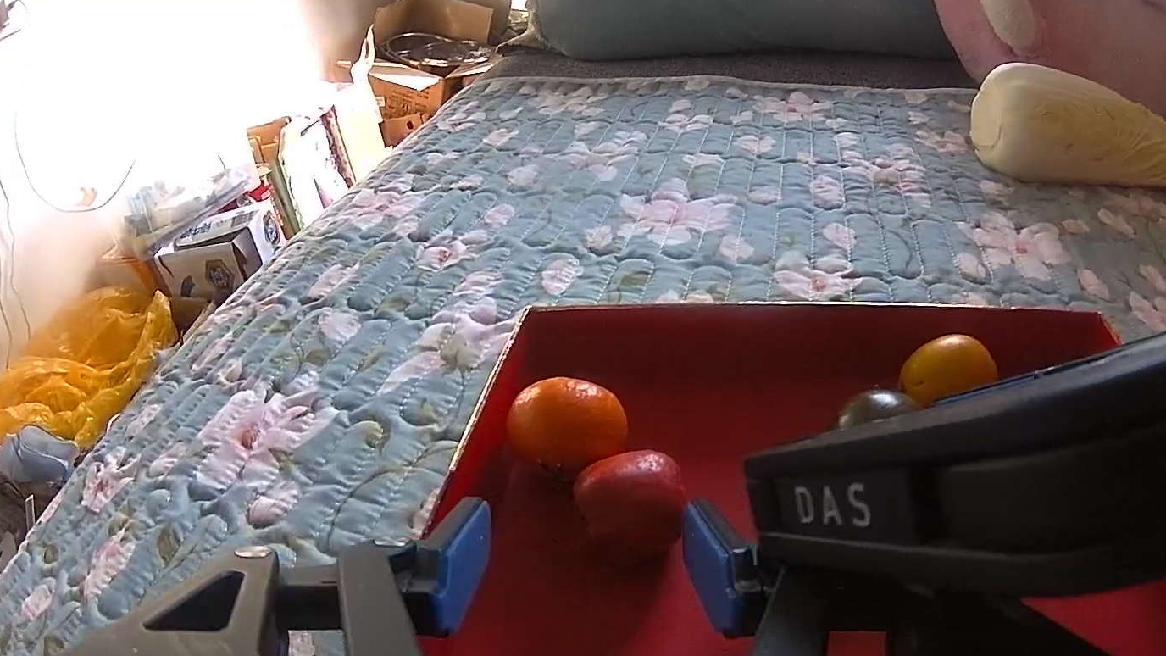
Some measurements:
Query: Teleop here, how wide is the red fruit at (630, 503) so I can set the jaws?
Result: It's about 3.1 cm across.
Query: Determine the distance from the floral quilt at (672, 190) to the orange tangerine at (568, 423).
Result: approx 23.0 cm
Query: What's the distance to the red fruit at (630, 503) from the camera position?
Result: Roughly 17.7 cm from the viewpoint.
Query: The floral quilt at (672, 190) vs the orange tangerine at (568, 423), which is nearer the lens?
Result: The orange tangerine is in front.
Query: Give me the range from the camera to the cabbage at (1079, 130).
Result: I'd estimate 30.7 cm.
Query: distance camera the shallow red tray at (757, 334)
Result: Maybe 23.3 cm.
